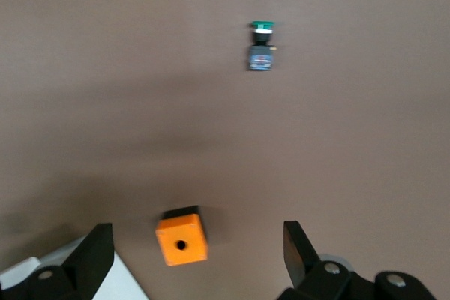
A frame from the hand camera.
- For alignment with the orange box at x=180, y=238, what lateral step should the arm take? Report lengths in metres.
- 0.053 m left
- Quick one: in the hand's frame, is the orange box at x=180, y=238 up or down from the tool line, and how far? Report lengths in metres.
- 0.192 m down
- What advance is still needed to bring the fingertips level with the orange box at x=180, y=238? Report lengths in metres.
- 0.336 m
